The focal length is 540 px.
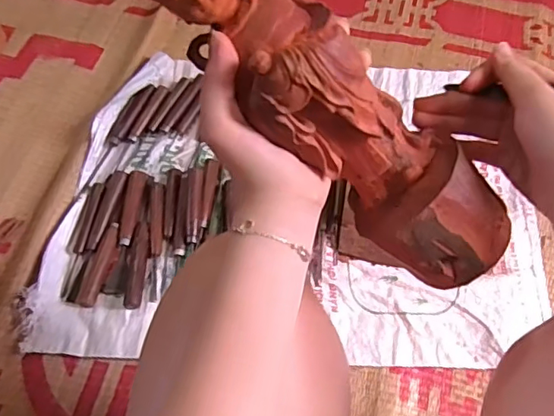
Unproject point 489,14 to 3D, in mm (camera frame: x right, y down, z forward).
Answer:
(379, -345, 919)

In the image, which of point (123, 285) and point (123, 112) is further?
point (123, 112)

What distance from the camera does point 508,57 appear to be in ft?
1.07

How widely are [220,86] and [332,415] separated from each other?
237 mm

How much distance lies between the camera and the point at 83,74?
91.5 cm

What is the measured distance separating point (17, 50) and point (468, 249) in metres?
0.89

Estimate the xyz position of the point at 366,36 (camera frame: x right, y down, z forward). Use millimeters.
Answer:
(156, -298, 908)

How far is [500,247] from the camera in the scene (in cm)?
32.9

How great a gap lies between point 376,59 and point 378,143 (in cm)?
61.6

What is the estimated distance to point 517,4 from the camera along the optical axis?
0.93 meters

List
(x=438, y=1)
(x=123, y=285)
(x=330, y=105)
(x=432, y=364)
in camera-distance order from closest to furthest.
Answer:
(x=330, y=105)
(x=432, y=364)
(x=123, y=285)
(x=438, y=1)

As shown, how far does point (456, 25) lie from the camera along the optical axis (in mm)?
910

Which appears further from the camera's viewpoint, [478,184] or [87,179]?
[87,179]

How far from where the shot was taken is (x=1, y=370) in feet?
2.30

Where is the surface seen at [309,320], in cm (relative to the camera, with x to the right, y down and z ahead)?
(2.3, 7.7, 37.4)

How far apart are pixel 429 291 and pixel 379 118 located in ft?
1.48

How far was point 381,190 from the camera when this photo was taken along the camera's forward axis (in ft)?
1.10

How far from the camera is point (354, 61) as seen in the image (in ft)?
0.95

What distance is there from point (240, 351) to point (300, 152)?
0.12m

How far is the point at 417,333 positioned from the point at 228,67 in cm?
50.3

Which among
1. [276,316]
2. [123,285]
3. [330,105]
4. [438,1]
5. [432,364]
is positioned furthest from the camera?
[438,1]

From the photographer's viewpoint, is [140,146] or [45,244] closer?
[45,244]

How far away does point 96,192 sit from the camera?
79.7 cm
